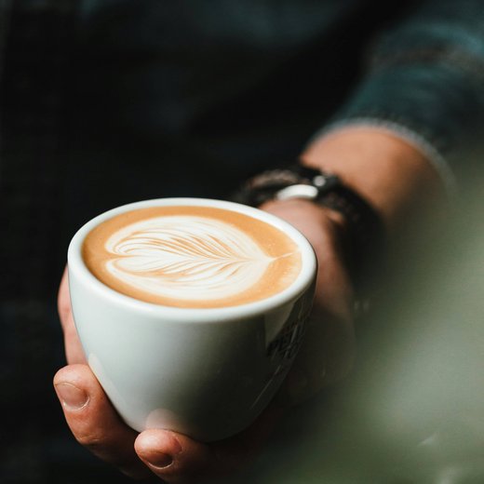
- Tell me the distance from the viewpoint to the white ceramic cup located at 189,343. Give it in centimeters.
- 34.0 cm
- Which one is less deep in the scene, the watch located at 327,197 or the cup rim located at 184,311?
- the cup rim
- how far away is the cup rim located at 184,311 from the white ceramic cup located at 189,343
Give it in centimeters.
- 1.2 cm
- From the camera, how far is the coffee located at 192,256? Give it in centimeters.
- 37.7 cm
- Judging from the image, how far is the point at 287,270 from the coffee located at 192,256? Give it in centimeters.
- 3.7 cm
- please estimate depth for the point at 149,144
Give it in centimeters.
- 61.6 cm
- Depth reading at the point at 294,260? Give it in centimeters.
- 37.7 cm
- Check: the point at 287,270 nearer than 60 cm to camera? (yes/no)
- yes
